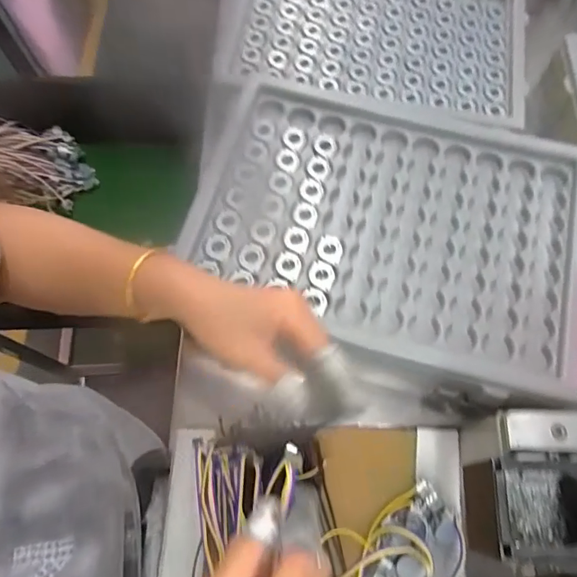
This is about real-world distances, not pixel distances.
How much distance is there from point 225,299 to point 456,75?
50.7cm

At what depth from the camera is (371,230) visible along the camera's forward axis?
465 mm

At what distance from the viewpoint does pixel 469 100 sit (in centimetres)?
58.1

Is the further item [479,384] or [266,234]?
[266,234]

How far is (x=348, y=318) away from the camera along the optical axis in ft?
1.38

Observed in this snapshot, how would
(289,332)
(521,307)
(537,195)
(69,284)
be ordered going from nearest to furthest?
1. (289,332)
2. (69,284)
3. (521,307)
4. (537,195)

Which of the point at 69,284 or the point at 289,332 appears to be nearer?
the point at 289,332

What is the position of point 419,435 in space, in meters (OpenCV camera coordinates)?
(0.123, 0.137, 0.393)

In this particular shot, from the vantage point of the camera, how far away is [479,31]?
63.1cm

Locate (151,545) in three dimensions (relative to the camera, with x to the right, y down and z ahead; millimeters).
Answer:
(-119, 225, 381)

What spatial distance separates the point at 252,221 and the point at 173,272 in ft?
0.56

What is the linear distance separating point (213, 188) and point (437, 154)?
0.25 m

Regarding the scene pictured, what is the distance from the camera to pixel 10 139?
2.817 ft

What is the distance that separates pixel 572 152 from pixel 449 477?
1.220 feet

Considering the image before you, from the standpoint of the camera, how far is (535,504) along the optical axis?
0.883 feet

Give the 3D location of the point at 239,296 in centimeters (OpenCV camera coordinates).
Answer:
(-3.0, 0.6, 28.1)

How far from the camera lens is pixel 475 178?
1.566 ft

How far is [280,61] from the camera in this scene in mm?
608

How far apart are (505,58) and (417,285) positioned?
0.40 m

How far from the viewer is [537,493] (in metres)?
0.27

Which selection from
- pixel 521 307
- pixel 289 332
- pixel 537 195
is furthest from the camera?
pixel 537 195

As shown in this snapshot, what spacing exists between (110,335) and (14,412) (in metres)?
0.63
